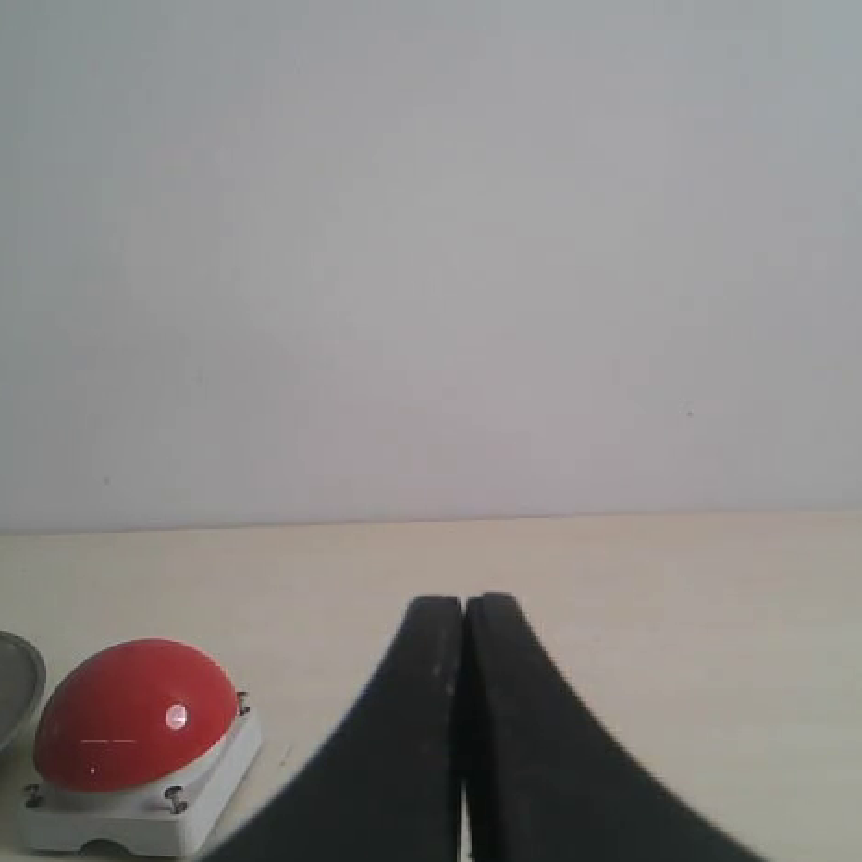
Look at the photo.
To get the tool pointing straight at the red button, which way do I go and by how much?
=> 137 mm to the left, then 197 mm down
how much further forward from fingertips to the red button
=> 225 mm
